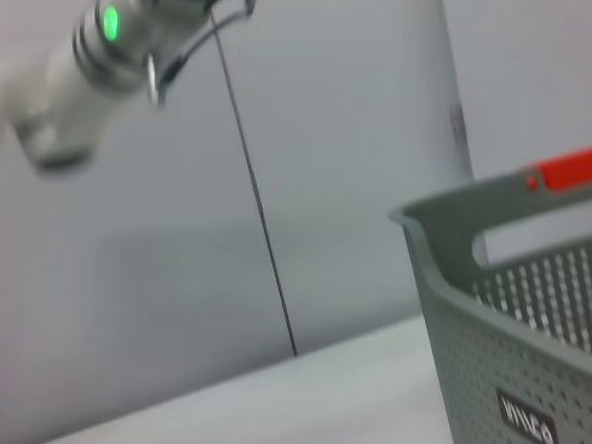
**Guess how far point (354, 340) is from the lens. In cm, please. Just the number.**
85.3

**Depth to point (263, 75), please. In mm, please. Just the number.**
824

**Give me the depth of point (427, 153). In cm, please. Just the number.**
87.8

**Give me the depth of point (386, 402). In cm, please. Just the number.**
67.4

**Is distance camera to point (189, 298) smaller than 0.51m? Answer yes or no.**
no

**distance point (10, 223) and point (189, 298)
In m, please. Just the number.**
0.208

